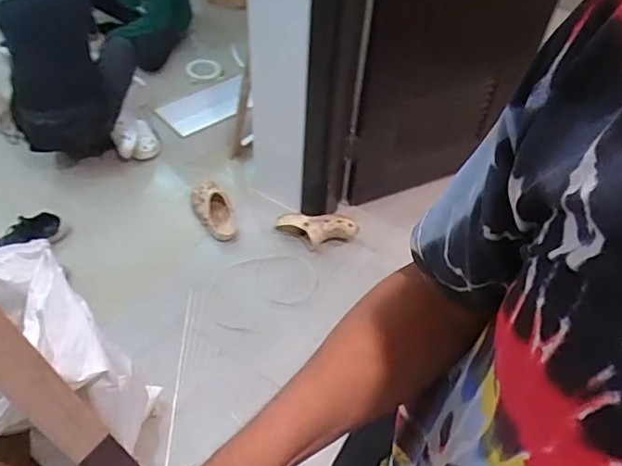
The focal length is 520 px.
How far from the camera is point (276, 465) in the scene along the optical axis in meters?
0.359

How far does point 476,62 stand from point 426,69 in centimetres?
19.9

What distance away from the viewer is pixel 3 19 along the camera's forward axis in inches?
73.12

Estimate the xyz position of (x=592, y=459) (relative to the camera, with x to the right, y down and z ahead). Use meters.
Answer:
(0.121, 0.097, 0.222)

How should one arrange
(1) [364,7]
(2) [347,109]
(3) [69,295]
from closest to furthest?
(3) [69,295] → (1) [364,7] → (2) [347,109]

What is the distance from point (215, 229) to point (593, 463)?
1.587 metres

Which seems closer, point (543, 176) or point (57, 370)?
point (543, 176)

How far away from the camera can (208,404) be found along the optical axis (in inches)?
56.50

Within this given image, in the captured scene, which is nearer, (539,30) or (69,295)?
(69,295)

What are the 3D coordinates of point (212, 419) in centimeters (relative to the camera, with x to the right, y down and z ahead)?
(-26.7, 50.8, 142.5)

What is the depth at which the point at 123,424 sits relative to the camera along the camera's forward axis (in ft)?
3.768

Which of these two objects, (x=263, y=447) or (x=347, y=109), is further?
(x=347, y=109)

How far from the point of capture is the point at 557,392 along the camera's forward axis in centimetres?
24.1

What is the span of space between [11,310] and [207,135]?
40.70 inches

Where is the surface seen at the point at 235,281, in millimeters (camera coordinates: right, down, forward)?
(-233, 150, 1623)

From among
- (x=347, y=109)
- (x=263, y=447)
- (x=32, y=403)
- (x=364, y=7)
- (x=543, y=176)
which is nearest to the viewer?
(x=543, y=176)

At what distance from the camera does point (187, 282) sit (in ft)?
5.080

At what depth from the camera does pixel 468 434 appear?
0.342 metres

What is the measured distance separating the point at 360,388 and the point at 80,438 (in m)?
0.869

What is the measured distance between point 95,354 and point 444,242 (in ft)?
2.999

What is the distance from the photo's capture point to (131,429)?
118.5cm

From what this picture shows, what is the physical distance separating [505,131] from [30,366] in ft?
2.855

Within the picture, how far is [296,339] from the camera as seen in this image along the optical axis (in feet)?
5.197
